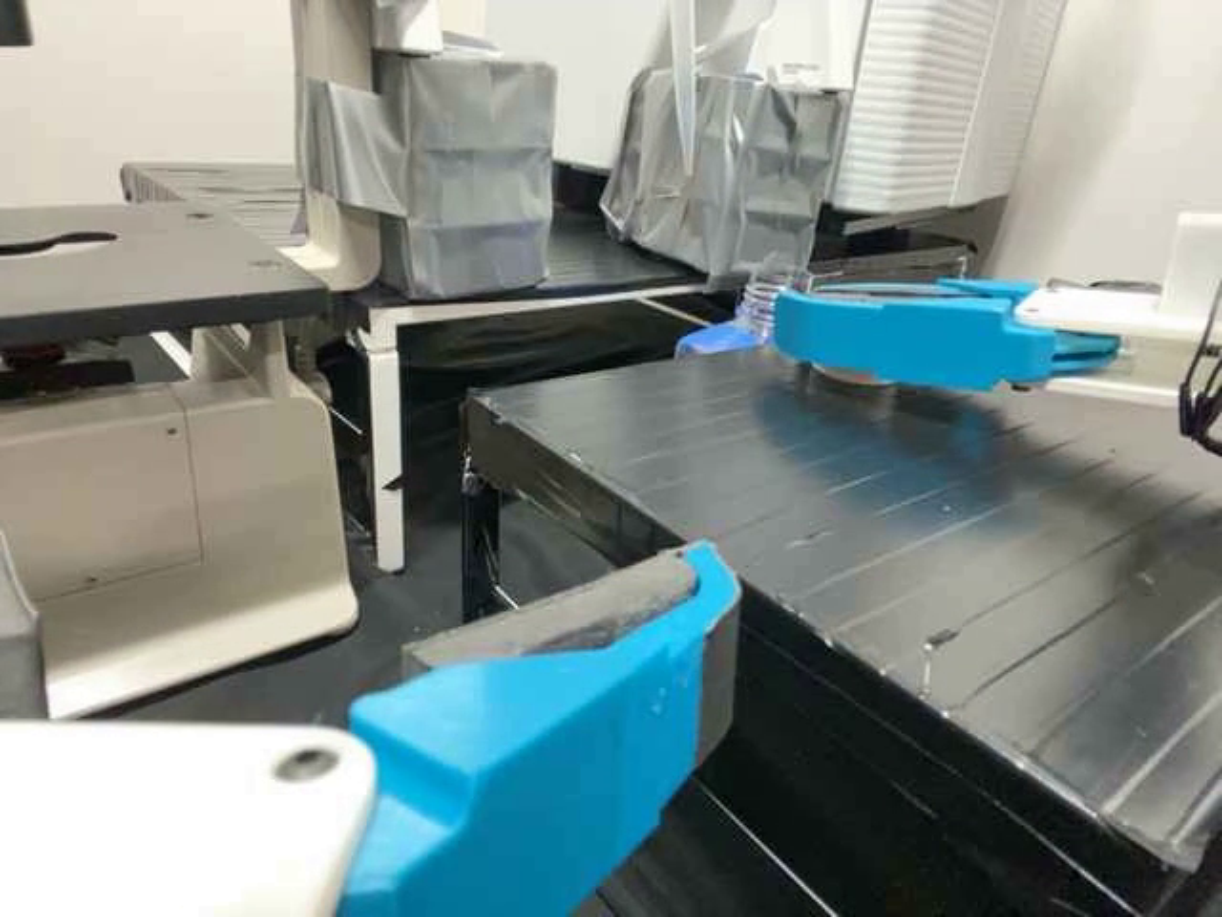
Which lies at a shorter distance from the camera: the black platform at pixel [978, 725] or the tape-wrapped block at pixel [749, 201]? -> The black platform.
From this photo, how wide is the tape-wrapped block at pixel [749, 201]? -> Approx. 0.143 meters.
